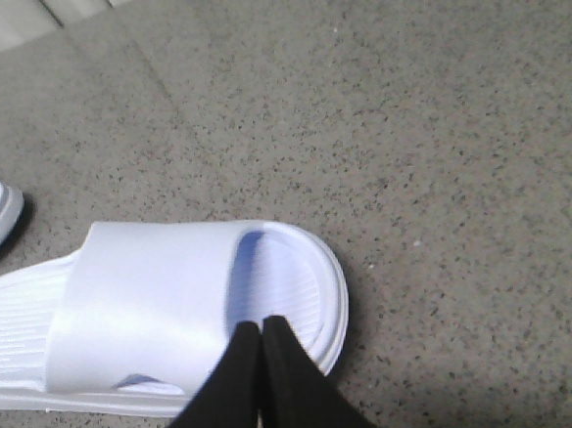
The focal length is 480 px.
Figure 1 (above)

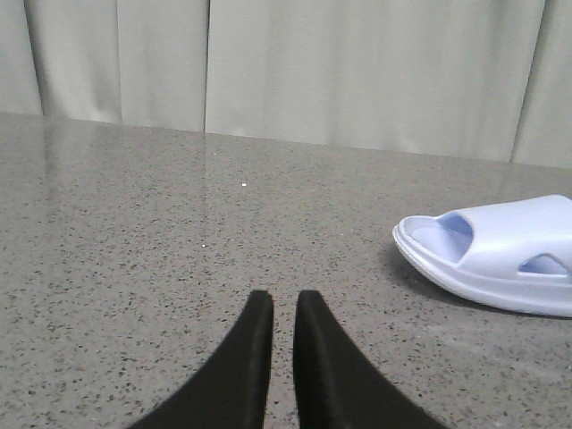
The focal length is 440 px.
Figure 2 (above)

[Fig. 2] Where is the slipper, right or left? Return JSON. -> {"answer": "right"}
